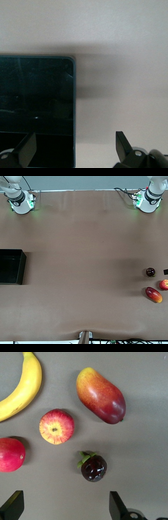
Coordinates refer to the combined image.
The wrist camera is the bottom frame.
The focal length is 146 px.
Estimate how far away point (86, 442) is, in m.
0.349
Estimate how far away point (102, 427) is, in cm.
33.6
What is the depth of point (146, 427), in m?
0.332
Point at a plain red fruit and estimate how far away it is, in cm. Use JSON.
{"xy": [5, 454], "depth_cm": 29.3}
